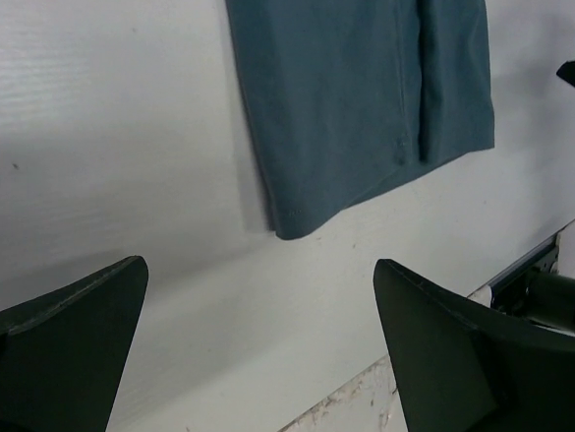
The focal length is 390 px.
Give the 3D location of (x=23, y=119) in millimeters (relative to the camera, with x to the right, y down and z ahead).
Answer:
(-96, -35, 134)

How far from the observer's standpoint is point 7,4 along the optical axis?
12.7 cm

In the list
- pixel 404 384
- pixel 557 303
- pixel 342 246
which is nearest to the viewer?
pixel 404 384

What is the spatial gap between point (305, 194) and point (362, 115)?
6.8 centimetres

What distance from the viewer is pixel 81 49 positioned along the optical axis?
0.143 m

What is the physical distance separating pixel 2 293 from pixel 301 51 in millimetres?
172

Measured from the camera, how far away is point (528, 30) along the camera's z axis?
1.260 feet

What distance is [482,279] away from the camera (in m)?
0.414

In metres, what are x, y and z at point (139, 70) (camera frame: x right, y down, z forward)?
(-0.062, -0.061, 0.158)

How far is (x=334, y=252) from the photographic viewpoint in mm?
256

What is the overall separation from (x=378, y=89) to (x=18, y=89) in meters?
0.191

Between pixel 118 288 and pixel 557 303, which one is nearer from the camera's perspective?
pixel 118 288

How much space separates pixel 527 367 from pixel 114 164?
0.153m

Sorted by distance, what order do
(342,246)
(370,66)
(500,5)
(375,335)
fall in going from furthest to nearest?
(500,5) → (375,335) → (342,246) → (370,66)

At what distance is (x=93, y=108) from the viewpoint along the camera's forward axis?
0.489ft

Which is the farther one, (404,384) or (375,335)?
(375,335)

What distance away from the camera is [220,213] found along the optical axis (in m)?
0.194

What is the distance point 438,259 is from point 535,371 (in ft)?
0.986

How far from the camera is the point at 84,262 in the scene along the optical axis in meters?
0.155

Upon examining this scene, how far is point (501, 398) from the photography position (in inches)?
2.76

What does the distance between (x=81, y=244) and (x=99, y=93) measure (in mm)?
61

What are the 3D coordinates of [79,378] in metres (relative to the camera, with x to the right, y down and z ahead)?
(-0.054, 0.042, 0.096)
